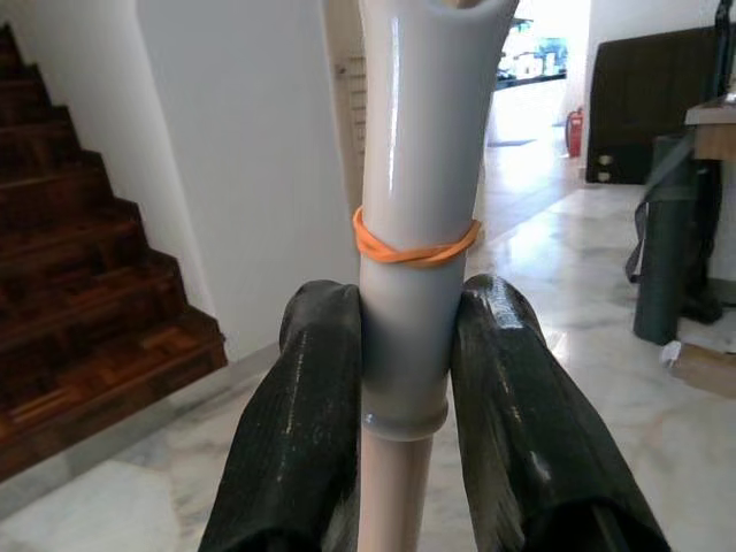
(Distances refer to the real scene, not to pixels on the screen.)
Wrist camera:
The Euclidean distance from the spot at (444, 110) to the spot at (400, 214) measures 18 mm.
The Euclidean distance from the spot at (445, 257) to the spot at (480, 24) measures 37 mm.
The Euclidean distance from the spot at (408, 284) to the spot at (406, 87) measures 33 mm.
The distance from the camera to the spot at (400, 214) is 79 mm.
The z-distance from the camera to the spot at (480, 24) is 65 mm.
The camera sees the spot at (408, 284) at a depth of 84 mm.
In this image, the depth of the spot at (444, 110) is roughly 72 mm.
Seen from the camera, the spot at (445, 257) lies at a depth of 85 mm.
